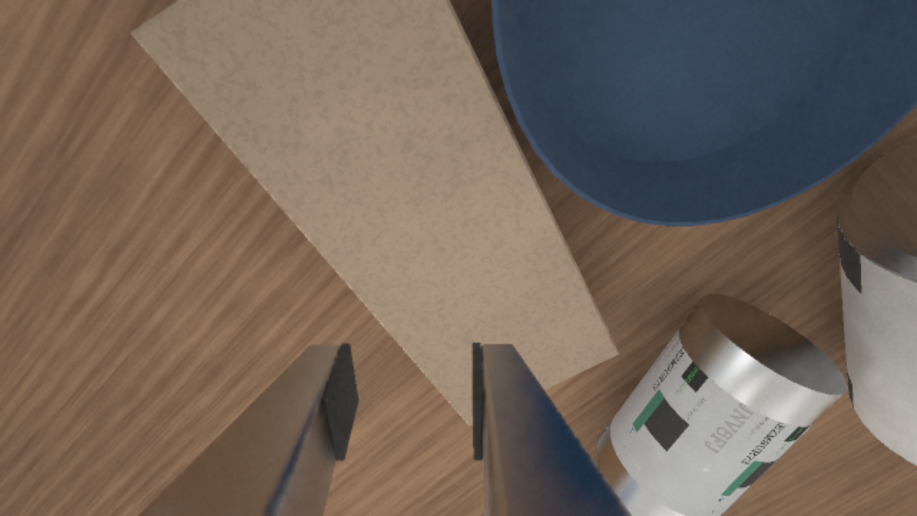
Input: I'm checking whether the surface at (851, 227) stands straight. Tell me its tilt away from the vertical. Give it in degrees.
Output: 15 degrees
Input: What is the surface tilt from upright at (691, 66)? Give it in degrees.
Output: 90 degrees
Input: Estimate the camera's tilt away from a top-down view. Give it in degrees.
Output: 34 degrees
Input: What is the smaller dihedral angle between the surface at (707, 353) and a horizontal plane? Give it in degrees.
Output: 82 degrees
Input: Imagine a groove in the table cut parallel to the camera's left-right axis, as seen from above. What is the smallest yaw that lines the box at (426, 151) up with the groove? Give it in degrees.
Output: 62 degrees
